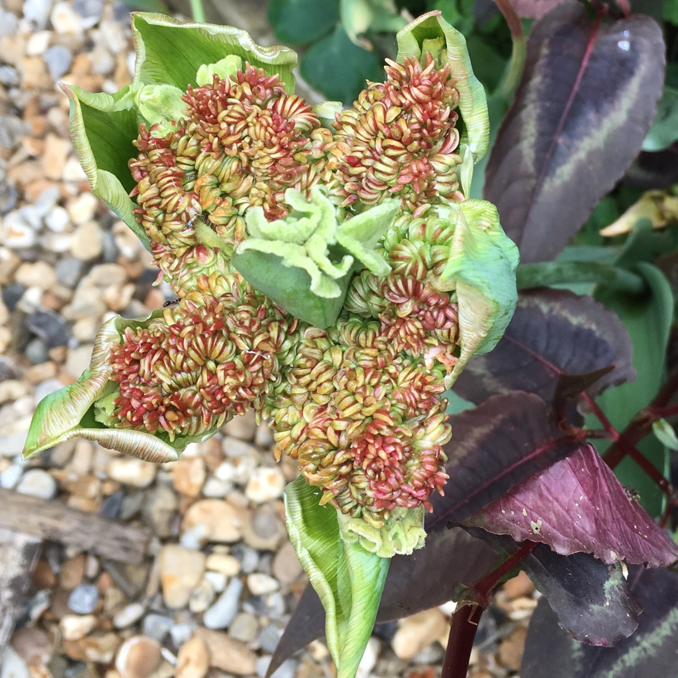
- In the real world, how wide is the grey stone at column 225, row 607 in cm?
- 0.8 centimetres
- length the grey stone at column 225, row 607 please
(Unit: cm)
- 1.9 centimetres
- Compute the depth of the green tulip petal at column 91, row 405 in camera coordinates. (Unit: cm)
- 20.9 centimetres
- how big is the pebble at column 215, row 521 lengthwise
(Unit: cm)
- 2.2 centimetres
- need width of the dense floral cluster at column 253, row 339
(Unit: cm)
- 6.6 centimetres
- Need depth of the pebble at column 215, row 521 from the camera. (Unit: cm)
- 36.5 centimetres
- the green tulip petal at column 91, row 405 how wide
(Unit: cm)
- 2.5 centimetres
